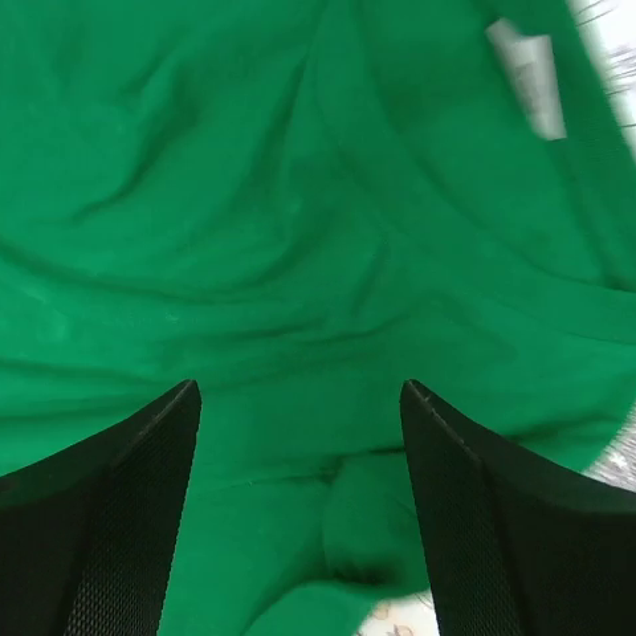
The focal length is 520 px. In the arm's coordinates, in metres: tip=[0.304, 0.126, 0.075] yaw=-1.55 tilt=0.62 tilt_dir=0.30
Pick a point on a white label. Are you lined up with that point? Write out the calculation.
White label: pixel (529, 80)
Spot straight below the gripper: (332, 326)
Error right in the image ≈ 0.066 m
Error up in the image ≈ 0.092 m
Image right, in the arm's axes = (cos(yaw), sin(yaw)) = (cos(-1.55), sin(-1.55)) = (0.021, -1.000)
Image up, in the arm's axes = (-sin(yaw), cos(yaw)) = (1.000, 0.021)
Move = error right * image right + error up * image up = 0.066 * (0.021, -1.000) + 0.092 * (1.000, 0.021) = (0.093, -0.064) m
New position = tip + move = (0.304, 0.126) + (0.093, -0.064) = (0.397, 0.062) m
Length of the move = sqrt(0.093^2 + (-0.064)^2) = 0.113 m
Lined up (within 0.02 m)? 0.113 >= 0.02, so no
